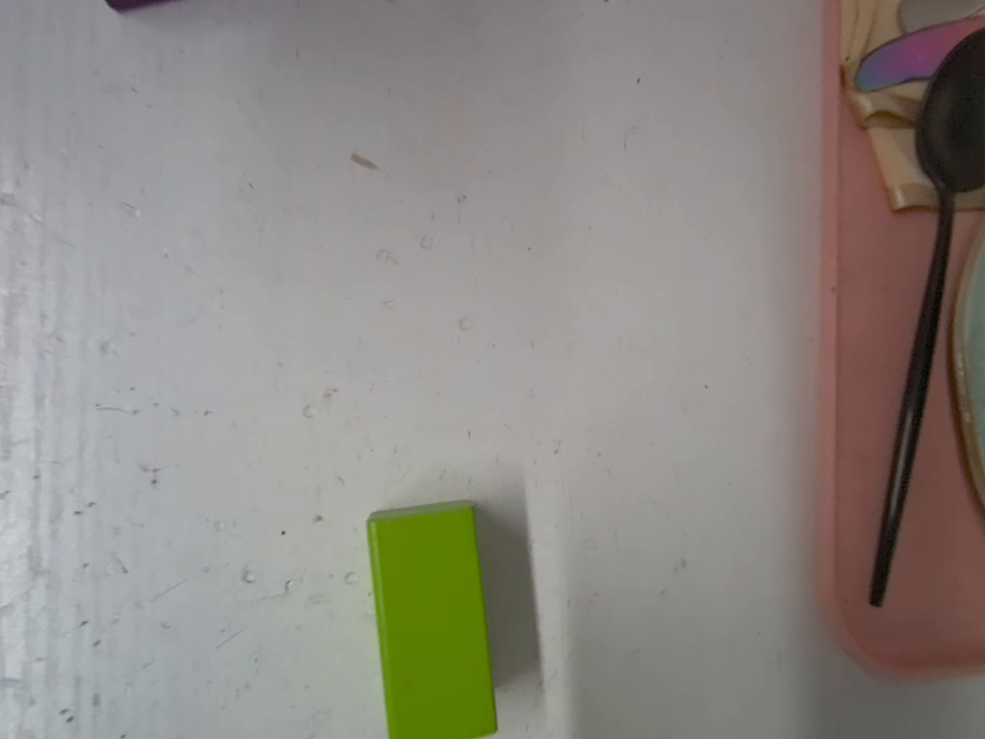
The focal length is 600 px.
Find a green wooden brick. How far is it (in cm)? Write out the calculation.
Pixel: (432, 625)
Opposite edges: (379, 634), (485, 623)
Span in pixels = √((485 - 379)² + (634 - 623)²) = 107 px
Real span ≈ 2.9 cm
Distance from the camera = focal length × real span / span in pixels = 600 × 2.9 / 107 = 16.3 cm
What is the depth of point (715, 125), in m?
0.222
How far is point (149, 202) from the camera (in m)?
0.175
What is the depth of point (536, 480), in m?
0.201
